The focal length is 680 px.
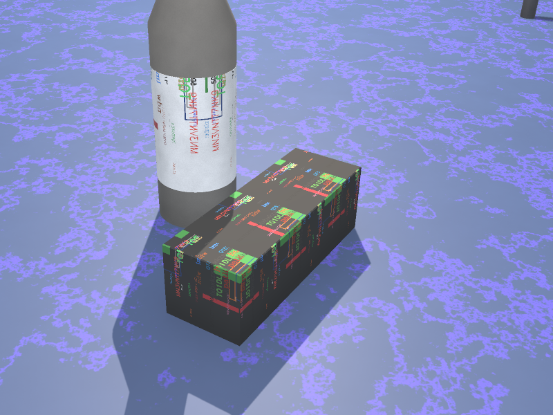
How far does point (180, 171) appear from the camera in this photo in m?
0.617

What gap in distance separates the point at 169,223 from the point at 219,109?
0.421ft

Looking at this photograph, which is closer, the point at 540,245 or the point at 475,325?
the point at 475,325

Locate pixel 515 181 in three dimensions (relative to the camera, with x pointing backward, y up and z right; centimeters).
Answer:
(-75.0, 2.9, 26.3)

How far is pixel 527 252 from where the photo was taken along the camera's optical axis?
632 mm

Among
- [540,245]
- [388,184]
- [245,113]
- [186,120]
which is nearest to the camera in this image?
[186,120]

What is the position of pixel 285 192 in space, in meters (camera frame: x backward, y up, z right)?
(-0.578, 0.013, 0.008)

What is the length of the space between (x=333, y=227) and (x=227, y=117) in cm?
13.6

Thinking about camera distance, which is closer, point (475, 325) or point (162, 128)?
point (475, 325)

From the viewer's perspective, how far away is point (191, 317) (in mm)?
526

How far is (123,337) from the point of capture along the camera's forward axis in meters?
0.516

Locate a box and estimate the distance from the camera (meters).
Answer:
(259, 244), 0.510 meters

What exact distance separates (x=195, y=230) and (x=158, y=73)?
14.8cm

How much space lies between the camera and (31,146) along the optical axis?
78.4 cm

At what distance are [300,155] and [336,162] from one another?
3.5 cm

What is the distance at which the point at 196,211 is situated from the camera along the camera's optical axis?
63.7 centimetres

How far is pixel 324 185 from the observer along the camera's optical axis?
0.592 metres

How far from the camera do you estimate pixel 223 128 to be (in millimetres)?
607
